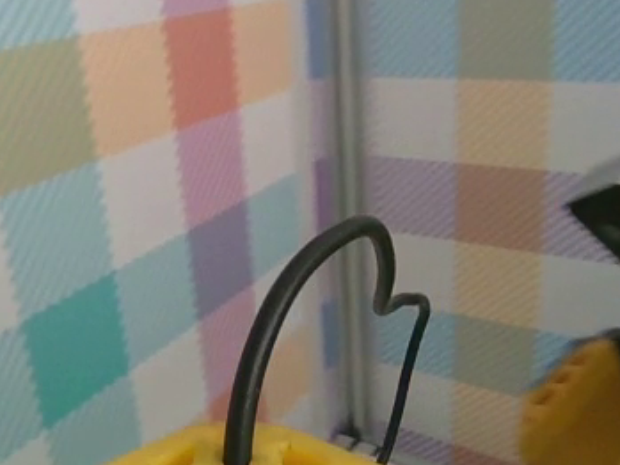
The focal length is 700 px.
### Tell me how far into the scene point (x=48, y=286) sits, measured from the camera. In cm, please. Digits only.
46.2

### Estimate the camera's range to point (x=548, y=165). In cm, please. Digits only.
69.9

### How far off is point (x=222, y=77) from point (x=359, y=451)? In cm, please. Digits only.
49.9

